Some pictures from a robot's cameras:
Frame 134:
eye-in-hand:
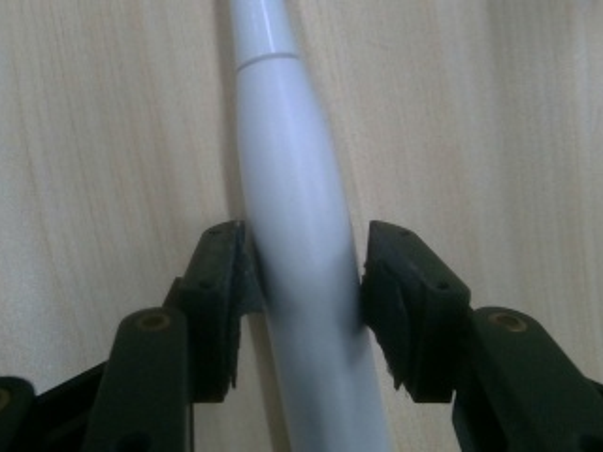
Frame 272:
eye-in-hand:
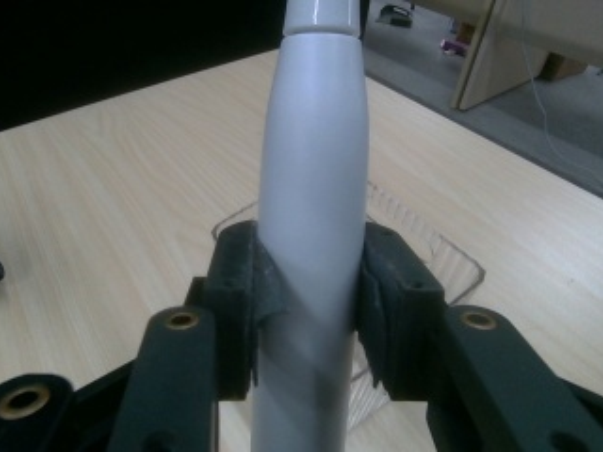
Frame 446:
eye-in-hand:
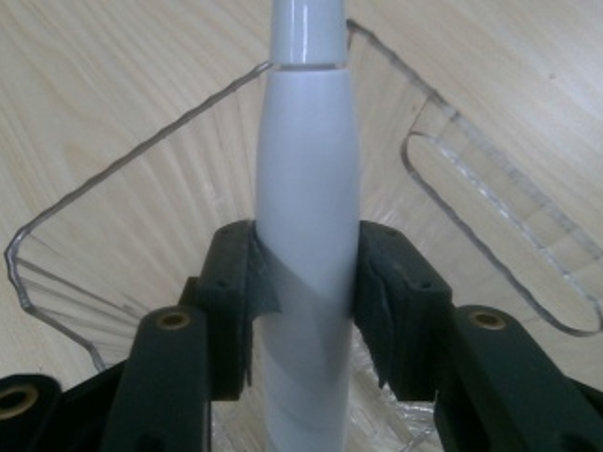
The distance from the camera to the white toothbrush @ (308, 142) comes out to 8 cm.
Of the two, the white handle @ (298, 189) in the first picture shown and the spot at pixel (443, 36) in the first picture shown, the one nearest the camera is the white handle @ (298, 189) in the first picture shown.
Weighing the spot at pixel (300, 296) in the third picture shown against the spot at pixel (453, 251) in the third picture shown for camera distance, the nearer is the spot at pixel (300, 296) in the third picture shown.
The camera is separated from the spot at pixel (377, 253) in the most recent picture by 9 cm.
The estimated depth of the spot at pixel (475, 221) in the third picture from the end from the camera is 13 cm.
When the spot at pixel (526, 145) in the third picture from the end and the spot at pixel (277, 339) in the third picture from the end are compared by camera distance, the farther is the spot at pixel (526, 145) in the third picture from the end.
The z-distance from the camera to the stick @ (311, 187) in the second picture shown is 8 cm.
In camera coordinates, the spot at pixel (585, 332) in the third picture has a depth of 19 cm.
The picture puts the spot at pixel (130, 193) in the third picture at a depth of 20 cm.
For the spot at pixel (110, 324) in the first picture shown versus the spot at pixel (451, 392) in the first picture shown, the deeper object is the spot at pixel (110, 324) in the first picture shown.
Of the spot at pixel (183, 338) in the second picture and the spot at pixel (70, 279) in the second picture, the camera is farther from the spot at pixel (70, 279) in the second picture.
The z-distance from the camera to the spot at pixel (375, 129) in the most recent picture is 22 cm.
